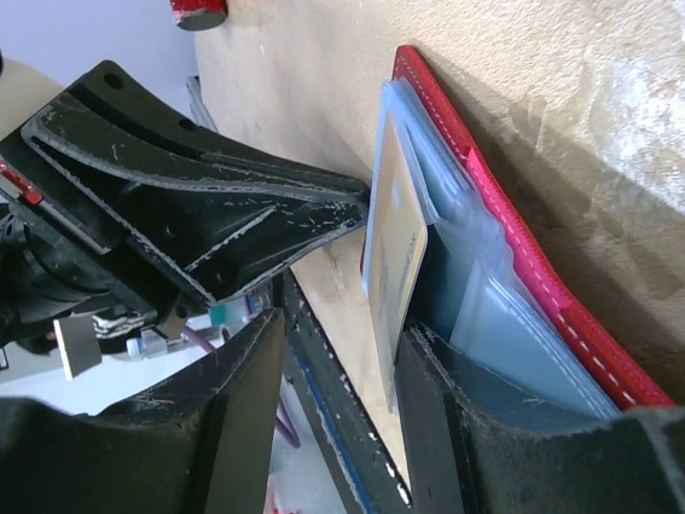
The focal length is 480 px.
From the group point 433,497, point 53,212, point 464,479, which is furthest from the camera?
point 53,212

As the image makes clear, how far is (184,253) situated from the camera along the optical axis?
0.20 meters

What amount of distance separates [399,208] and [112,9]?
56.0 cm

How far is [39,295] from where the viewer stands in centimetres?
22.5

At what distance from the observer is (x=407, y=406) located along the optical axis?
0.12m

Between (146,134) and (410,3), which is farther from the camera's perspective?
(146,134)

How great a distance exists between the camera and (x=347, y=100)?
0.641 ft

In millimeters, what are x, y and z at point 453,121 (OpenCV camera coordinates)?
(28, -34, 120)

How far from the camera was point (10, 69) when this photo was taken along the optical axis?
7.08 inches

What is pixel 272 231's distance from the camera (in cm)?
19.4

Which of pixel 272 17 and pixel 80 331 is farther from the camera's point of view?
pixel 80 331

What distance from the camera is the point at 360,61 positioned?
0.18 m

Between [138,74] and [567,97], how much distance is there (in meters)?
0.61

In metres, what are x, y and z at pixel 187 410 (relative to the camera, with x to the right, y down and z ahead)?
(-0.023, 0.023, 0.070)

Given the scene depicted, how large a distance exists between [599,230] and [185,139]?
150 millimetres

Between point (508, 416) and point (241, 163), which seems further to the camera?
point (241, 163)

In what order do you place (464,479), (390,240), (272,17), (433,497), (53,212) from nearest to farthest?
1. (464,479)
2. (433,497)
3. (390,240)
4. (53,212)
5. (272,17)

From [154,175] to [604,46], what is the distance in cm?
14.3

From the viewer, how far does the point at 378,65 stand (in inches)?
6.52

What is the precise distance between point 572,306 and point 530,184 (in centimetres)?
3.8

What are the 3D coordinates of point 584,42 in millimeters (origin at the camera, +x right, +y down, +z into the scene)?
(46, -41, 91)

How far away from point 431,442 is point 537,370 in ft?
0.08

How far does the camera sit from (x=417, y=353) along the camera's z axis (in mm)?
103
